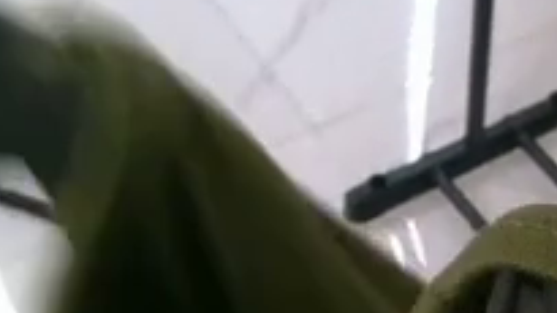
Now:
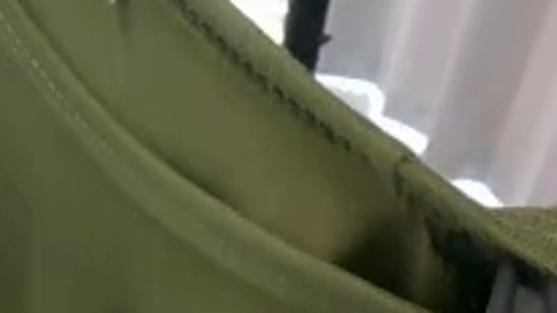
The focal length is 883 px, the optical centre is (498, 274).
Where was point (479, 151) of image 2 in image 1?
out of view
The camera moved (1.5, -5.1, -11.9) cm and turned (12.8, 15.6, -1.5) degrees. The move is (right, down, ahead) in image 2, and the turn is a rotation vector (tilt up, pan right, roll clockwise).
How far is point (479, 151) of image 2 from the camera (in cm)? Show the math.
In image 1: out of view, so can't triangulate
Depth: about 178.4 cm
